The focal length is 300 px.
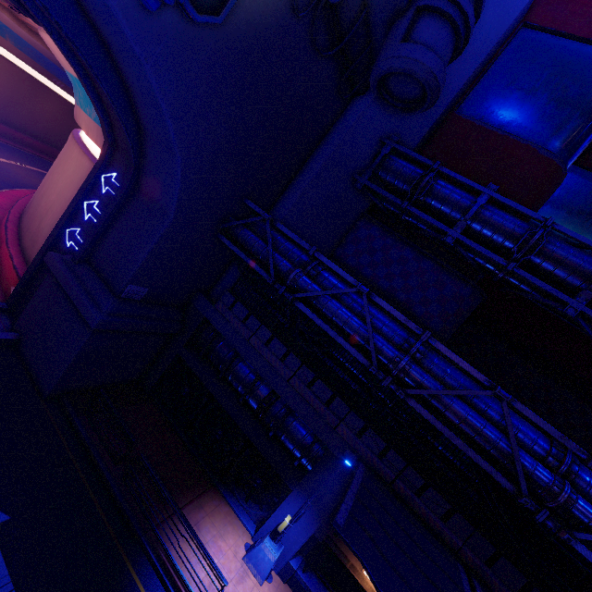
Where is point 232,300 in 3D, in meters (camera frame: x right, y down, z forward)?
(-3.00, 0.20, 13.99)

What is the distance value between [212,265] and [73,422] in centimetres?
821

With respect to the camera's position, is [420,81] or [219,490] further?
[219,490]

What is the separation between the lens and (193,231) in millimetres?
12117

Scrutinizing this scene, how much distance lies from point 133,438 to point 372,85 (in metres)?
15.7

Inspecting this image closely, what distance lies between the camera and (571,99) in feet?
45.9

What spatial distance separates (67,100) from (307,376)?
48821mm

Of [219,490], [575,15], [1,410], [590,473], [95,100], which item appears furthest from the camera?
[575,15]

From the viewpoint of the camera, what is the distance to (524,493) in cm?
793

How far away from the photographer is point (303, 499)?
11.3 metres

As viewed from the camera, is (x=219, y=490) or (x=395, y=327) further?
(x=219, y=490)

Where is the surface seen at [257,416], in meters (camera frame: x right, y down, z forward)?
(-1.80, 5.67, 13.91)

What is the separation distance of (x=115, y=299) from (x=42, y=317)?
3.62 m

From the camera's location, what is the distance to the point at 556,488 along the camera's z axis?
308 inches

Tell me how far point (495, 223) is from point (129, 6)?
13.9m

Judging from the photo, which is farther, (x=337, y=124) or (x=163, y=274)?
(x=337, y=124)

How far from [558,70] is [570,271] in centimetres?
1065

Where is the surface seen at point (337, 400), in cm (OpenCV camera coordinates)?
(161, 407, 1159)

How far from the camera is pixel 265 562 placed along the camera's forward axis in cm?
1070

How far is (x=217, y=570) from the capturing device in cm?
879

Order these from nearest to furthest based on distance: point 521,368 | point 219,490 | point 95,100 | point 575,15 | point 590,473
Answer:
point 590,473 → point 95,100 → point 219,490 → point 575,15 → point 521,368

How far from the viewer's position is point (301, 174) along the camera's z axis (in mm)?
14578

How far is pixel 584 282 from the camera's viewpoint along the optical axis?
1127cm
